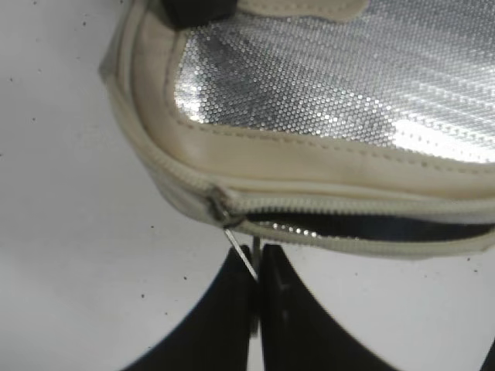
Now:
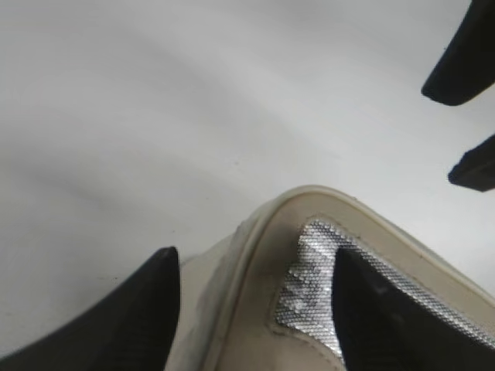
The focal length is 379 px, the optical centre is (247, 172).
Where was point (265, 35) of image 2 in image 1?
out of view
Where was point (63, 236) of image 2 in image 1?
out of view
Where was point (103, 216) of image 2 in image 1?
out of view
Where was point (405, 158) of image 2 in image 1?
out of view
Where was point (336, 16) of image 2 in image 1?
out of view
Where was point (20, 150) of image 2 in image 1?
out of view
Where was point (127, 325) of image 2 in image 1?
on the gripper
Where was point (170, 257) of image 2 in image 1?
on the gripper
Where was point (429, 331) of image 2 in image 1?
on the gripper
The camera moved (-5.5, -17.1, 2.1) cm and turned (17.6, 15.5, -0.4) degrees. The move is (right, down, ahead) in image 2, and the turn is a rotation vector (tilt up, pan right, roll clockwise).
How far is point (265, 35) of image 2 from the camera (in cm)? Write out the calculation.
Same point in image 1: out of view, so can't triangulate
Depth by eye: about 35.9 cm
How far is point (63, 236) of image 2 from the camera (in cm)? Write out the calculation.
Same point in image 1: out of view, so can't triangulate
Depth by eye: about 25.3 cm
